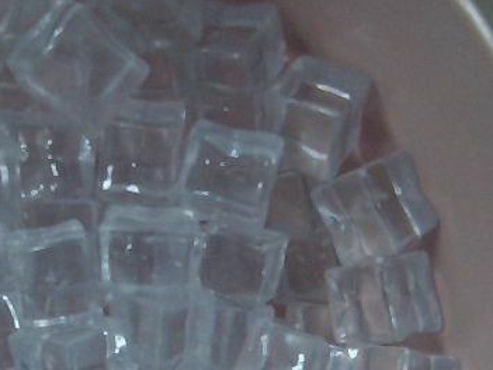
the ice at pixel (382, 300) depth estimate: 7.6 inches.
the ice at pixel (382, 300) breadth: 1.2 inches.
